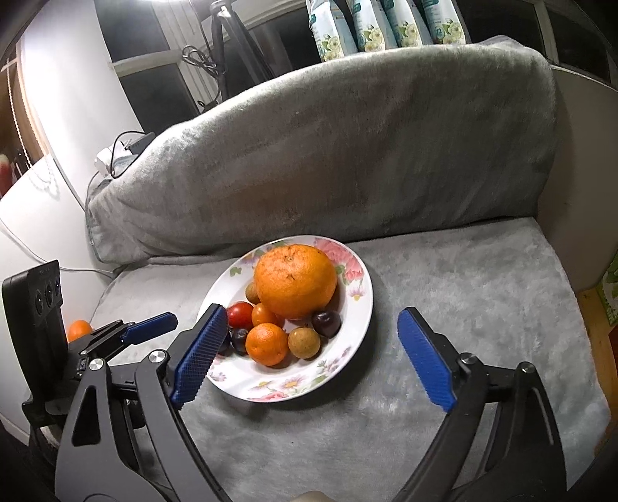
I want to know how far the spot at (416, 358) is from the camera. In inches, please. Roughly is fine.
3 in
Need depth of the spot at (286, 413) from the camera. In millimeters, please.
155 mm
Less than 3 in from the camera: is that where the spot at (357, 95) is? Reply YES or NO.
NO
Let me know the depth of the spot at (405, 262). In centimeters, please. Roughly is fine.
23 cm
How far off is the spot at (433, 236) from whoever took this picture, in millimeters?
235 mm
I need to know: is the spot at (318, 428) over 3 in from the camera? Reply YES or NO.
YES
